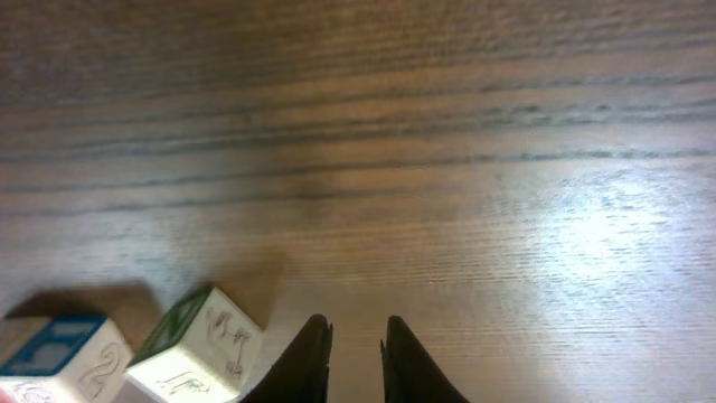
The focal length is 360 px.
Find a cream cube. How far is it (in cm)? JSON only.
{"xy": [190, 367], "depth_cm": 12.3}
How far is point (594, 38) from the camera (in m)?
0.090
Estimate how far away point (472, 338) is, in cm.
14.1
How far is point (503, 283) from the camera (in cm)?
12.7
